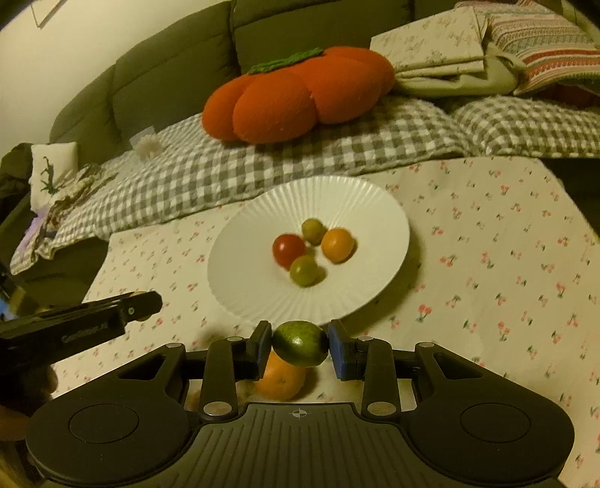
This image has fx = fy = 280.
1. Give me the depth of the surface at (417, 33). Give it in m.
0.441
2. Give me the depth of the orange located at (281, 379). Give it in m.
0.196
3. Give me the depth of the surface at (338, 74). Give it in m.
0.339
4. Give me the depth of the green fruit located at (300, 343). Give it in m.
0.123
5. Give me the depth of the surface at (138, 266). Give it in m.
0.409
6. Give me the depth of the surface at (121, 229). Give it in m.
0.492
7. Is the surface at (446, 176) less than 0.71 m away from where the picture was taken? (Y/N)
Y.
